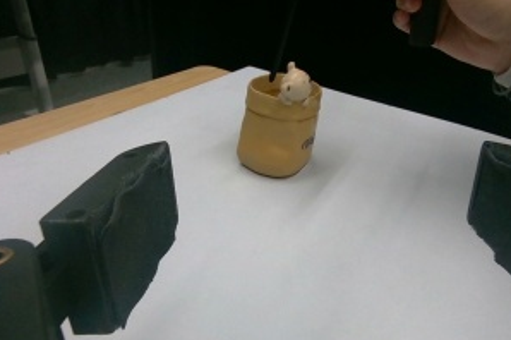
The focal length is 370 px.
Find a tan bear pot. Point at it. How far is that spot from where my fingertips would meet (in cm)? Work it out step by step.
Where the fingertips would meet: at (329, 183), depth ≈ 11.2 cm
Tan bear pot: at (280, 124), depth ≈ 33.6 cm
Ahead = object depth − fingertip depth = 33.6 − 11.2 = 22.4 cm
Right of the fingertips ≈ -2.5 cm
Down from the fingertips ≈ -4.9 cm
Distance = √(ahead² + right² + down²) = √(22.4² + (-2.5)² + (-4.9)²) = 23.1 cm
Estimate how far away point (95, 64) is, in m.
2.430
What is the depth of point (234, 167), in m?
0.372
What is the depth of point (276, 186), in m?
0.352
